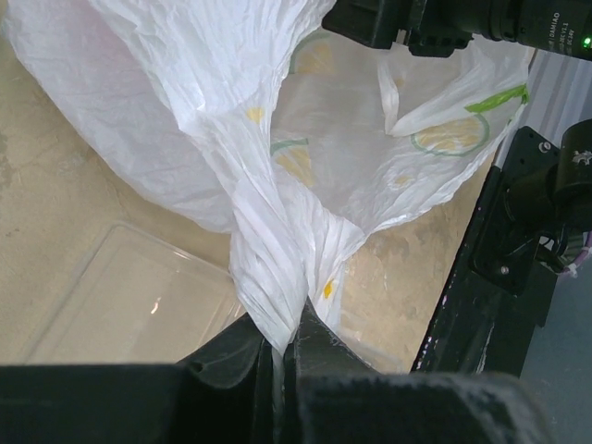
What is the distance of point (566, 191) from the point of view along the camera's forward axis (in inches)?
13.36

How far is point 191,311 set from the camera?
33.3 cm

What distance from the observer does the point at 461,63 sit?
1.051 ft

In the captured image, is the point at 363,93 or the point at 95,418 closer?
the point at 95,418

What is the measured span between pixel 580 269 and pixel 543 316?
8.6 cm

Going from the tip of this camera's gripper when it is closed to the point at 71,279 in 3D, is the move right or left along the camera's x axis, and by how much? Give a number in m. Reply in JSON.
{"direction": "left", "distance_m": 0.172}

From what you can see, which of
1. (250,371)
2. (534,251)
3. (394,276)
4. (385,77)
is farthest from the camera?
(534,251)

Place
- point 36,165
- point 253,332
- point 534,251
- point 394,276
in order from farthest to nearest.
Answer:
point 534,251 > point 394,276 > point 36,165 > point 253,332

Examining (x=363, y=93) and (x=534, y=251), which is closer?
(x=363, y=93)

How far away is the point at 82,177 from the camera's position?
1.084ft

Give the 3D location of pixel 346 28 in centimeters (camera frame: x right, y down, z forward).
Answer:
(3.8, -14.4, 29.5)

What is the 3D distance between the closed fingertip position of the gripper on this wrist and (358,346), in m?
0.24

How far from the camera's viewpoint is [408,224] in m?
0.41

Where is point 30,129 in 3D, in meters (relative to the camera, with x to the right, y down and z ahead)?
(-0.215, -0.075, 0.326)

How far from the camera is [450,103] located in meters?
0.33

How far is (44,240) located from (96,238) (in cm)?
3.7

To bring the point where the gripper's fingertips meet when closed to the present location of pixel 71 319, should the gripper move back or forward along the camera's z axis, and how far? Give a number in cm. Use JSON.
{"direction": "forward", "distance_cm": 15.9}

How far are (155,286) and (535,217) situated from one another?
1.226 ft

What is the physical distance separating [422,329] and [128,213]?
0.29 m

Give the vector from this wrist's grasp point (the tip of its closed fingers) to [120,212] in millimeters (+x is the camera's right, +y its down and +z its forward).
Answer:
(-142, -34, 185)

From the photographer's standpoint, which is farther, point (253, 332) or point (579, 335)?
point (579, 335)

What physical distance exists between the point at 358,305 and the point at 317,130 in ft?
0.56

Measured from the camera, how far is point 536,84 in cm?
50.2

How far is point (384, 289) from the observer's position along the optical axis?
0.39m

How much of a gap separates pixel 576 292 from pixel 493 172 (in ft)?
0.56

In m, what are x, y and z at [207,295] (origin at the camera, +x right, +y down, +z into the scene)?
(-0.075, 0.062, 0.339)

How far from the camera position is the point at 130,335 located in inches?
12.47
